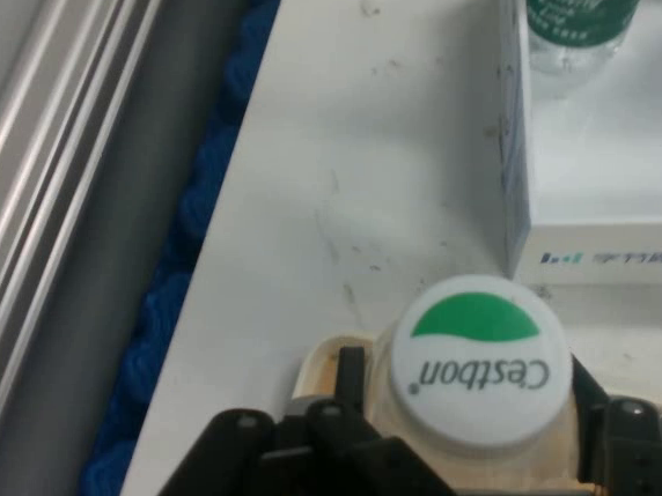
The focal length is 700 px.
<question>Pick the farther one: pixel x=480, y=127 or pixel x=516, y=5.</question>
<answer>Pixel x=480, y=127.</answer>
<question>distance from pixel x=354, y=300 to pixel x=436, y=399 in inches? Roughly is fine.</question>
<answer>9 inches.</answer>
<question>how far pixel x=516, y=5 from pixel x=480, y=127
I need it in inches. Roughly is fine.</question>
<answer>3 inches.</answer>
<question>Distance from camera: which is greater, pixel x=337, y=109 or pixel x=435, y=346?</question>
<answer>Pixel x=337, y=109.</answer>
<question>distance from camera to pixel x=354, y=300 in inches? Roughly is fine.</question>
<answer>15 inches.</answer>
